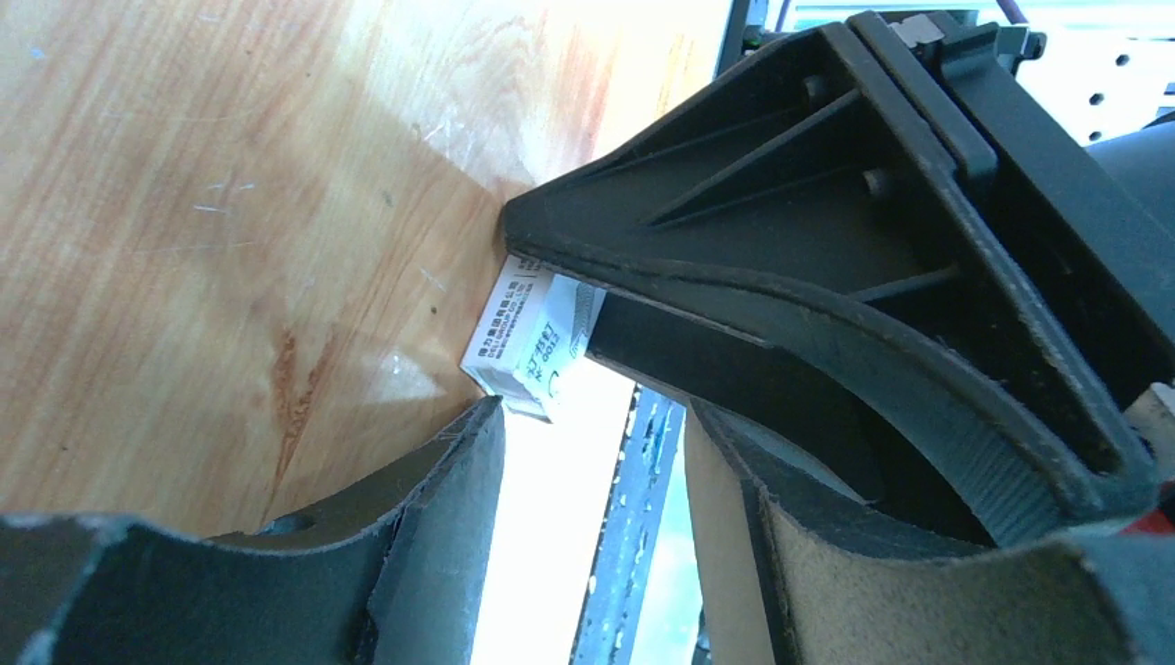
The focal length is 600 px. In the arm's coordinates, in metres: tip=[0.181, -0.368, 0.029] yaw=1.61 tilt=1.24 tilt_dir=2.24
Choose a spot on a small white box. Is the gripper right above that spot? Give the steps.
Small white box: at (528, 345)
Going straight down, the gripper lands at: (592, 408)
Error right in the picture ≈ -0.011 m
Error up in the picture ≈ 0.017 m
Picture right, in the arm's axes = (cos(yaw), sin(yaw)) = (cos(1.61), sin(1.61)) = (-0.039, 0.999)
Picture up, in the arm's axes = (-sin(yaw), cos(yaw)) = (-0.999, -0.039)
Move = error right * picture right + error up * picture up = -0.011 * (-0.039, 0.999) + 0.017 * (-0.999, -0.039) = (-0.017, -0.012) m
Target = tip + move = (0.181, -0.368) + (-0.017, -0.012) = (0.164, -0.380) m
Distance to move = sqrt((-0.017)^2 + (-0.012)^2) = 0.021 m
Lined up (within 0.02 m)? 0.021 >= 0.02, so no
